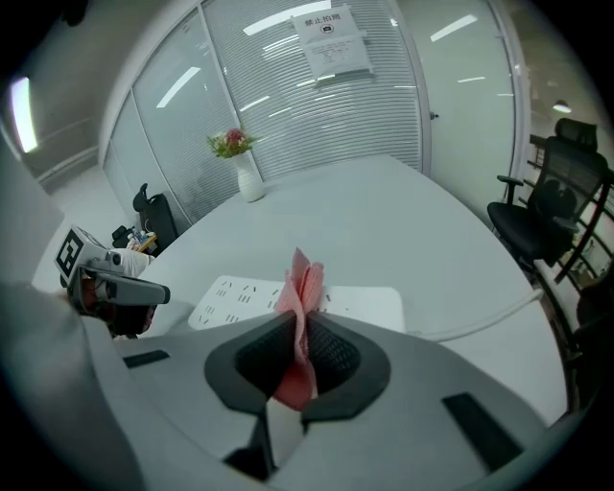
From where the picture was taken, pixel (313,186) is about 52.2 centimeters away.
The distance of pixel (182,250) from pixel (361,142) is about 104.3 centimeters.
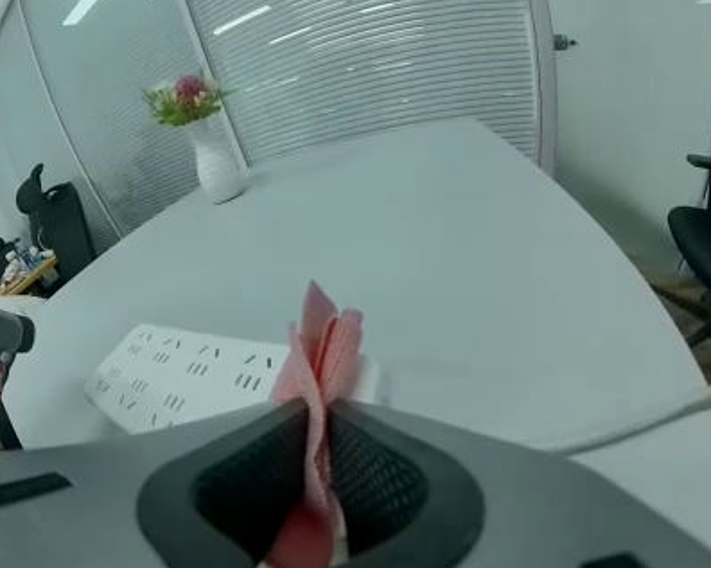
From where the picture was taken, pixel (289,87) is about 79.6 centimeters away.
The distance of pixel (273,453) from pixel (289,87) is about 105.2 centimeters.
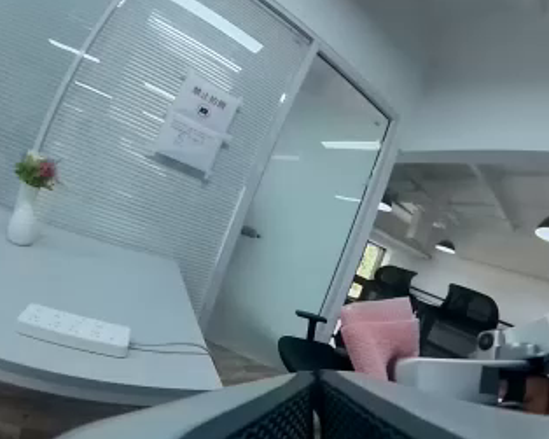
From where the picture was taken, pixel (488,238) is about 377.1 centimeters away.
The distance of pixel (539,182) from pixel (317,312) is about 386.7 centimeters.
